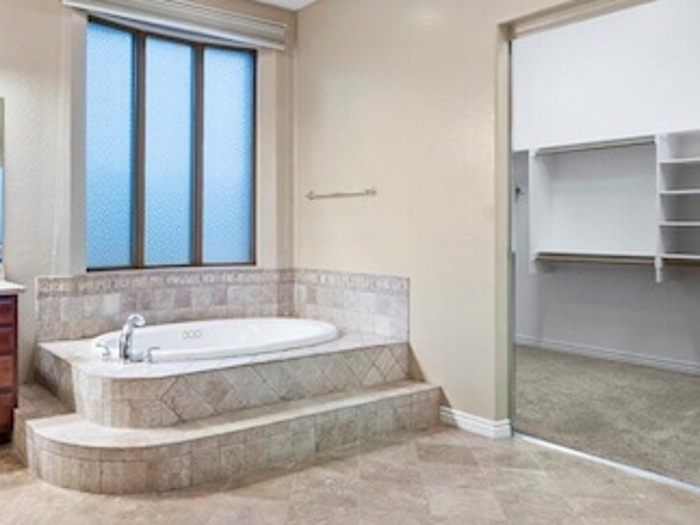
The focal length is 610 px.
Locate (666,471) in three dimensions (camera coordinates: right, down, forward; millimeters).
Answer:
(1421, 960, 3270)

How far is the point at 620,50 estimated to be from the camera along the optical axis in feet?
17.6

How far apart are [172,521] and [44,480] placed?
2.38ft

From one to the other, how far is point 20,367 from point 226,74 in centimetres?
256

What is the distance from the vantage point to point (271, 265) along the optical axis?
4618 mm

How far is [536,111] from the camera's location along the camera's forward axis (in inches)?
233

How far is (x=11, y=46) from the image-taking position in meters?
3.20

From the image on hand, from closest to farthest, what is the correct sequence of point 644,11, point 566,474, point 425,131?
point 566,474
point 425,131
point 644,11

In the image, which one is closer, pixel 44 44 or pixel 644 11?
pixel 44 44

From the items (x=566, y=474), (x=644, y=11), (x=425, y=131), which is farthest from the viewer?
(x=644, y=11)

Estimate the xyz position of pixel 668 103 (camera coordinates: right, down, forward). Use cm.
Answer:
(235, -123, 512)

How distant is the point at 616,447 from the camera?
355 centimetres

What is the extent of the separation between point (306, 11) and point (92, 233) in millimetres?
2295

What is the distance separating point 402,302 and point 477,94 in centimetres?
132

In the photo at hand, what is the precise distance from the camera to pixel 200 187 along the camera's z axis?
438 centimetres

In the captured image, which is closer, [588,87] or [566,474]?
[566,474]

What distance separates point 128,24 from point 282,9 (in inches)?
47.6

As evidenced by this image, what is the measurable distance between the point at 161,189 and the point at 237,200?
640 millimetres

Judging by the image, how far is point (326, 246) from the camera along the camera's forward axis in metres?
4.48

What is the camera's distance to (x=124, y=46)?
12.7ft

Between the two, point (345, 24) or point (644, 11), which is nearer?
point (345, 24)

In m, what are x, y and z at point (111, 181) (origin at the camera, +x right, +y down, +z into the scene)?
(-1.63, -0.55, 3.89)

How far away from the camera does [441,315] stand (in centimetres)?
378
